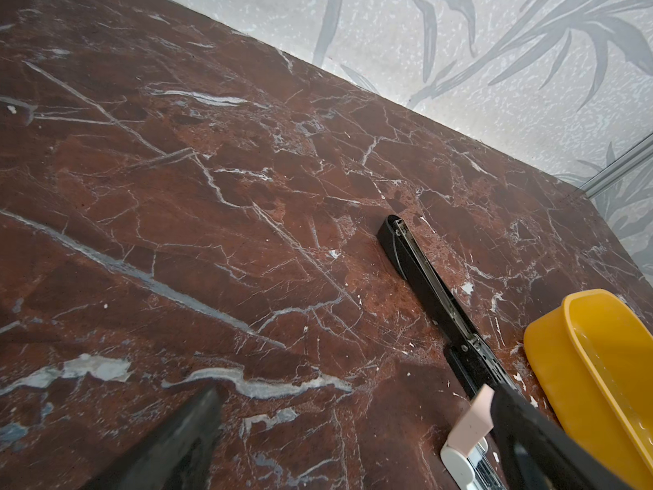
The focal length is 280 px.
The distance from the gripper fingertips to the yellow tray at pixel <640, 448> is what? About 27.9 centimetres.
